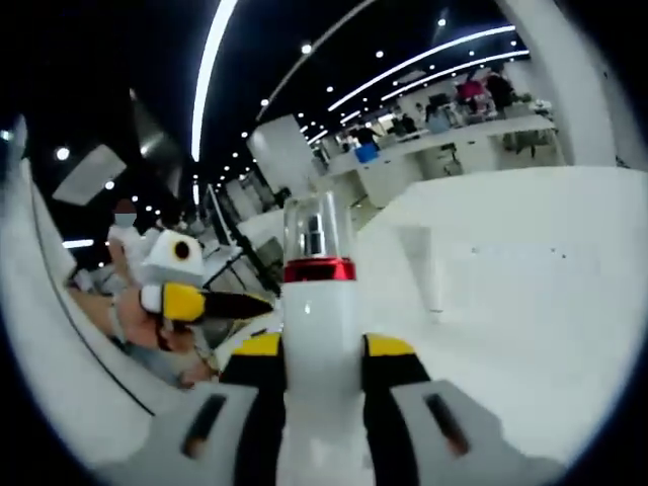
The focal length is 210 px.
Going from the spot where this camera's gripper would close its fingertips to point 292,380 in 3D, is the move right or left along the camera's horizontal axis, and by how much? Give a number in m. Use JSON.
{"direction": "left", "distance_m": 0.027}

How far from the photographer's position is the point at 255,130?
413.4cm

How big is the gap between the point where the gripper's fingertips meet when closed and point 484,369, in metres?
0.242

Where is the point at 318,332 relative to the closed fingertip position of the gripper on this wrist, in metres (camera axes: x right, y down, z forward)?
(-0.015, -0.014, -0.038)

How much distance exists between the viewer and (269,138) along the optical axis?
4254mm

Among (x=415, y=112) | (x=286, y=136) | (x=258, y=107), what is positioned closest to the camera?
(x=258, y=107)

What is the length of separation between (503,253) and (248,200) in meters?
5.623

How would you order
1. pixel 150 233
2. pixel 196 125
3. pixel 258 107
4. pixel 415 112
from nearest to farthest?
1. pixel 150 233
2. pixel 196 125
3. pixel 258 107
4. pixel 415 112

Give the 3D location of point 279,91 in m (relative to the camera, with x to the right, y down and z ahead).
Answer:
(-0.896, -2.921, 3.315)

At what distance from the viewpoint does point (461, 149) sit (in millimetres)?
1670

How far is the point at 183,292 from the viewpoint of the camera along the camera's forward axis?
12.5cm

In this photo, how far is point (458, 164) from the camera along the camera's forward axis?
3074 mm

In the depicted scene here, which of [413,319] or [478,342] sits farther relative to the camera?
[413,319]

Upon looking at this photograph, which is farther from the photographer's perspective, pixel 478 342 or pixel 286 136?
pixel 286 136

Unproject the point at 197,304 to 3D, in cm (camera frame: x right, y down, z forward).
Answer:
(-8.6, 4.2, 11.9)

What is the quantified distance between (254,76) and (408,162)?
8.634 feet

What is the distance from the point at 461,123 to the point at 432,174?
1268mm

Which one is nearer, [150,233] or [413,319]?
[150,233]

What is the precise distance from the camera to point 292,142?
4.512 metres

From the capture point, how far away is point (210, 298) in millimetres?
140

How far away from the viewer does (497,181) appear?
583mm

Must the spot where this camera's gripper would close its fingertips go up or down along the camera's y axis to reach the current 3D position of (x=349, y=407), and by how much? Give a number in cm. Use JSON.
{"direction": "down", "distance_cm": 2.5}

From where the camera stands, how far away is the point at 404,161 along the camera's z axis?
8.027 feet

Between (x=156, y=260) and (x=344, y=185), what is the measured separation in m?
3.850

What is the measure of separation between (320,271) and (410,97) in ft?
22.514

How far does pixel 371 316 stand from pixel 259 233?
1771 millimetres

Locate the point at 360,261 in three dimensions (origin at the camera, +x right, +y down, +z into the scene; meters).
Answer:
(0.103, 0.060, 0.620)
